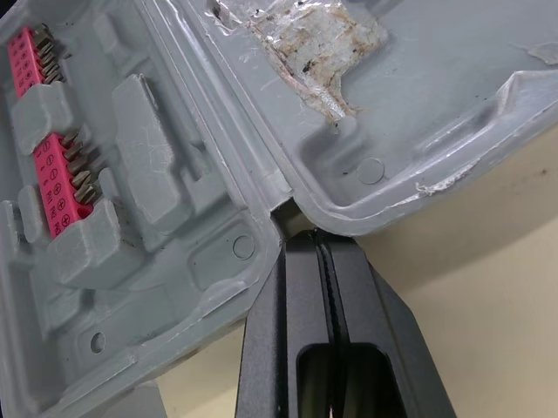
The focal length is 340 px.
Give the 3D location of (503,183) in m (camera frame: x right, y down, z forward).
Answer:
(0.060, -0.007, 0.091)

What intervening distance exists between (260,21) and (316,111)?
5.6 centimetres

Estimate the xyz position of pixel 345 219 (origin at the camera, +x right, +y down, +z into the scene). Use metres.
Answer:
(0.016, 0.002, 0.082)

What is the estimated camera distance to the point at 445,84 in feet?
0.325

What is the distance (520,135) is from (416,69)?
0.044 meters

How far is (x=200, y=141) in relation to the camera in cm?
12.1

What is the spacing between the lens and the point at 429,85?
0.101 metres

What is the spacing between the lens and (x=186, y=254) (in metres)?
0.122

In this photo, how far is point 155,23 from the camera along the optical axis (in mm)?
129

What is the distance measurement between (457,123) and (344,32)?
0.051 metres

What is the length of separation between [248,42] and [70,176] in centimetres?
8.8

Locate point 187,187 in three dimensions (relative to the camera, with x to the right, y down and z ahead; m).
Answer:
(-0.032, -0.007, 0.120)

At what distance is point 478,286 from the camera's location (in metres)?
0.090

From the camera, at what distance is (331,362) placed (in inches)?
2.36

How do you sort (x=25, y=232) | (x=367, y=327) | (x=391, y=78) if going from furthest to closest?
(x=25, y=232), (x=391, y=78), (x=367, y=327)

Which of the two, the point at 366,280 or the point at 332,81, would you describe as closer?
the point at 366,280

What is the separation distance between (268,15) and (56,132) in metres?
0.100

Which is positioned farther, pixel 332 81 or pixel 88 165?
pixel 88 165

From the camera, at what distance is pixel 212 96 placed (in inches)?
4.35

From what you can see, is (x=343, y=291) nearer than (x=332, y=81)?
Yes

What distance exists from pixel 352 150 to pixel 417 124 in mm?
20

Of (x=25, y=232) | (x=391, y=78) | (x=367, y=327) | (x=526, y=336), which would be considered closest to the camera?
(x=367, y=327)

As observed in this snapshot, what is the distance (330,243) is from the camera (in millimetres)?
86
